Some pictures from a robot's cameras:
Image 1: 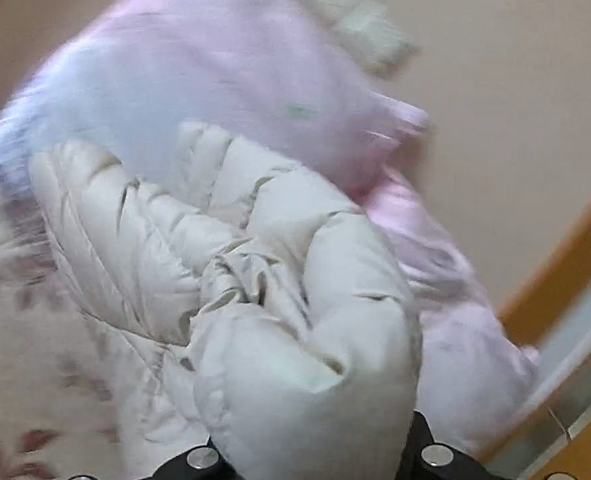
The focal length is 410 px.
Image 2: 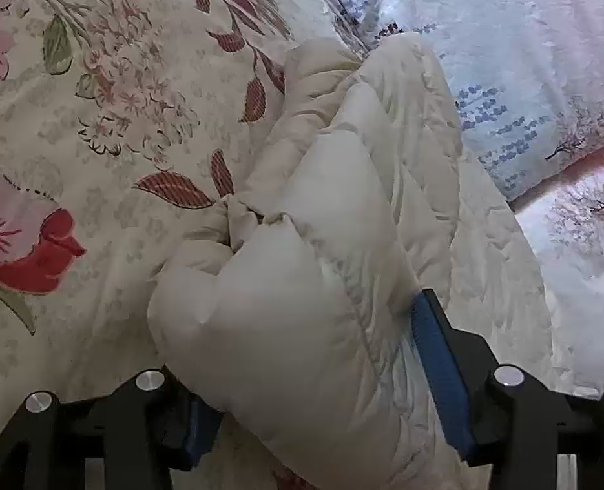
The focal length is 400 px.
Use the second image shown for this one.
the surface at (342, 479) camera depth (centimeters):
10
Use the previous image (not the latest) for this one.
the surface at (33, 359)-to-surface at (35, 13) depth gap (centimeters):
19
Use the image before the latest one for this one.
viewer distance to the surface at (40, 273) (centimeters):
34
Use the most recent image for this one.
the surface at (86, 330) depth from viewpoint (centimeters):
10
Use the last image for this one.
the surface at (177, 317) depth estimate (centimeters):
8
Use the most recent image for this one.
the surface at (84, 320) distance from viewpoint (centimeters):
10
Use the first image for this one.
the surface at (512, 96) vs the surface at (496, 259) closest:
surface at (512, 96)
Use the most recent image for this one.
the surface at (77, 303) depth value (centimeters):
10
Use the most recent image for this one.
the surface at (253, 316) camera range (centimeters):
8
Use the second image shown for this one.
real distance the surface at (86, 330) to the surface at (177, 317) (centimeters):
4
